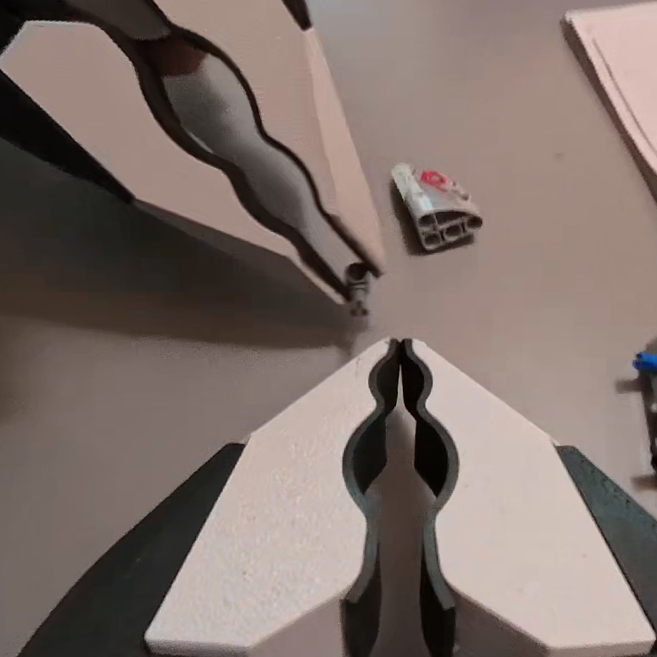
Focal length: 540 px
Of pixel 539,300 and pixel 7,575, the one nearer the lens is pixel 7,575.
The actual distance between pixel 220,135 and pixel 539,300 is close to 5.8 in.
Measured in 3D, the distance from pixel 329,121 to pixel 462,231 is 2.6 in.
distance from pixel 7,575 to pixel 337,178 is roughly 5.7 in
